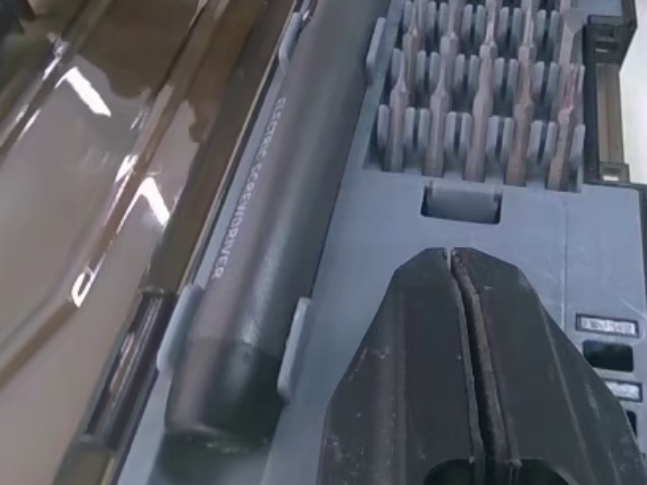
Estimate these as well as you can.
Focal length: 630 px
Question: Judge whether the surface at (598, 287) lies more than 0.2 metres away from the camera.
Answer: No

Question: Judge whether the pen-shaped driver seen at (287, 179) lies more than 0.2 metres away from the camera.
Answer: No

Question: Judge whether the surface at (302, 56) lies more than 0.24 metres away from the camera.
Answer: No

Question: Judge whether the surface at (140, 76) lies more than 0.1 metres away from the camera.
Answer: Yes

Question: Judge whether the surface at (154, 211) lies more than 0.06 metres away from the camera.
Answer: Yes

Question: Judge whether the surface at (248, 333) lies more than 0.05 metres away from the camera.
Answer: Yes

